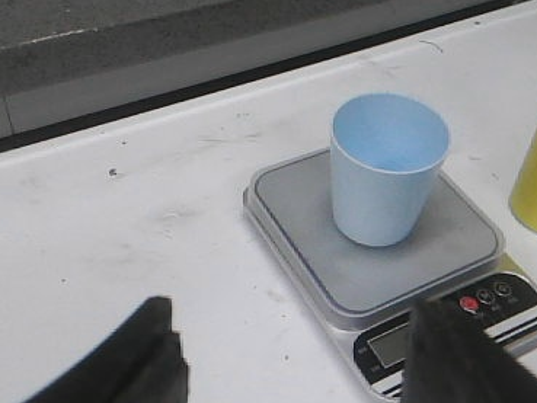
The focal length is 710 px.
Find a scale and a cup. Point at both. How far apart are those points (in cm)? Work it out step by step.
Scale: pixel (363, 290), depth ≈ 45.4 cm
Cup: pixel (387, 152), depth ≈ 48.3 cm
Difference in the image plane ≈ 9.1 cm
Depth difference = 48.3 - 45.4 = 2.9 cm
Distance = sqrt(difference in the image plane^2 + depth difference^2) = sqrt(9.1^2 + 2.9^2) = 9.6 cm
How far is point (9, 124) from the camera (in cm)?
57.0
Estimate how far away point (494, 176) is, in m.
0.586
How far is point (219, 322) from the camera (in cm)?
47.3
